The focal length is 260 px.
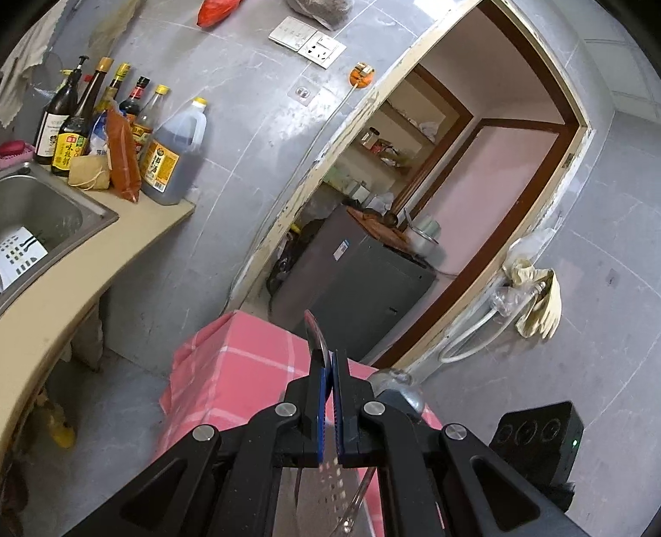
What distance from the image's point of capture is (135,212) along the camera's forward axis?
0.419m

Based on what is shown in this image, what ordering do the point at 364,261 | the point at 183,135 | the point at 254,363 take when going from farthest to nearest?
1. the point at 364,261
2. the point at 183,135
3. the point at 254,363

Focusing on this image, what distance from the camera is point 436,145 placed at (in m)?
1.793

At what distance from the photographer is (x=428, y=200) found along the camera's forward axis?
70.36 inches

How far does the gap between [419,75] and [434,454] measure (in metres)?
2.179

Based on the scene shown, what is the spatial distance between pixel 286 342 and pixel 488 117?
6.999 ft

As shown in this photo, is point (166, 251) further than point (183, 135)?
Yes

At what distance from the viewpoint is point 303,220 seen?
1912 millimetres

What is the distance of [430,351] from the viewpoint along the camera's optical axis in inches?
37.70

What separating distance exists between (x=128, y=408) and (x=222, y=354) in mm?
790

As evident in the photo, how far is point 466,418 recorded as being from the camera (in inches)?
29.74

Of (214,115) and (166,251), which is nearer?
(214,115)

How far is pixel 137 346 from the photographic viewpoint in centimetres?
78.3

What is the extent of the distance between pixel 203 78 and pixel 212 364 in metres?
0.633

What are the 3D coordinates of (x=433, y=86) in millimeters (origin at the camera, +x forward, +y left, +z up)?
(1553, -773, 1395)

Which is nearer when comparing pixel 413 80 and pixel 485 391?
pixel 485 391

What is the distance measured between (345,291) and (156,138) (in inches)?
38.51

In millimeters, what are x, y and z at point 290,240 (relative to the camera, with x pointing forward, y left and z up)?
(1715, 259, 182)

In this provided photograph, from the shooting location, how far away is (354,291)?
1225 mm

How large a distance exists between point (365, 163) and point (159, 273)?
169.2 cm

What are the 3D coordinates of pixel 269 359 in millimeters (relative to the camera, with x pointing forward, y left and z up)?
(360, 88, -130)

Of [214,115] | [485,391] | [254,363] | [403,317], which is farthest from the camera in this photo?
[403,317]

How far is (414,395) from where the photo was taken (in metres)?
0.150
